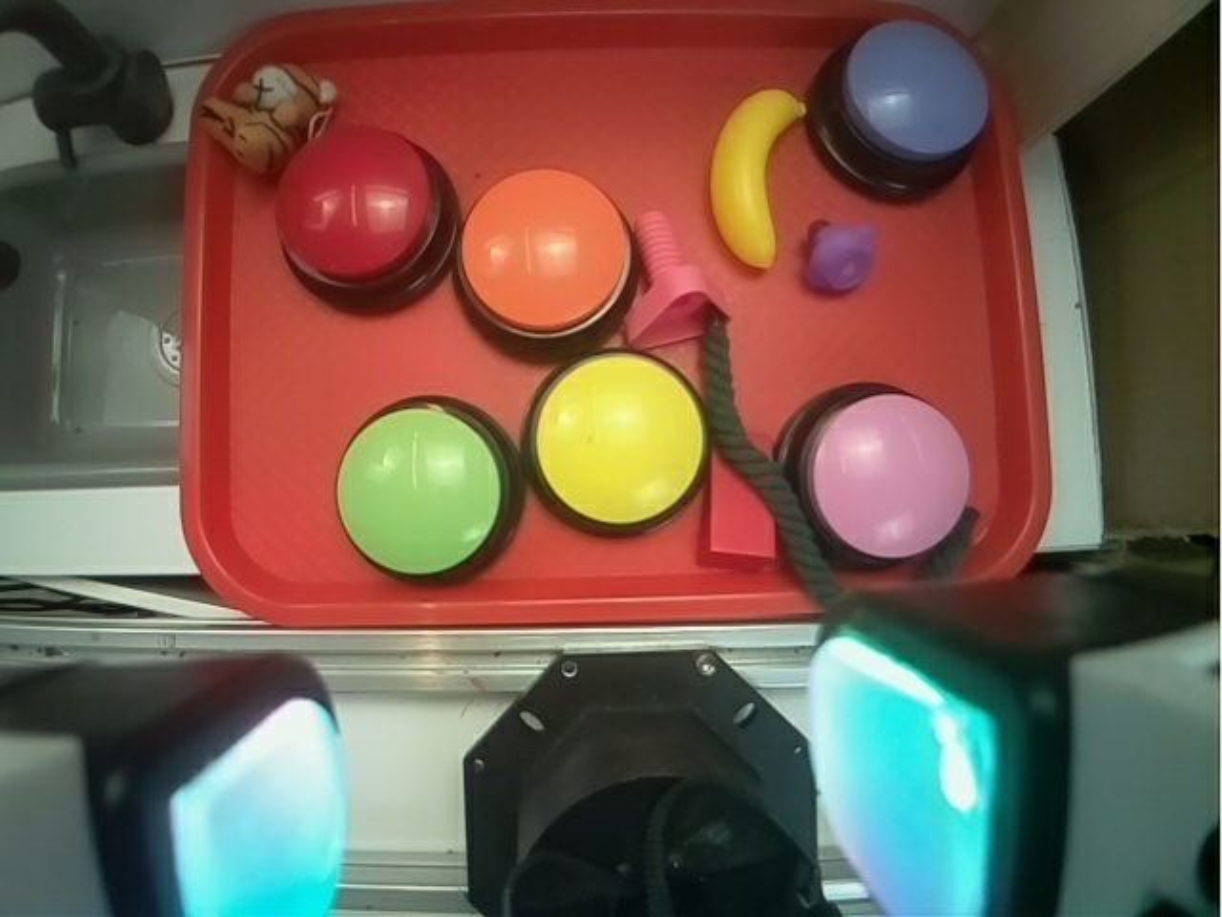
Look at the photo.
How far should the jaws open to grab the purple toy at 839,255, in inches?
About 1.2 inches
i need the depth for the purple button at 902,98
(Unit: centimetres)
About 27.4 centimetres
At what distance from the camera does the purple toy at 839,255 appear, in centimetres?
About 28.0 centimetres
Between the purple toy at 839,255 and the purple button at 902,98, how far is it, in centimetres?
About 7.9 centimetres
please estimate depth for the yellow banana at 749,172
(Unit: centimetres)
About 28.5 centimetres
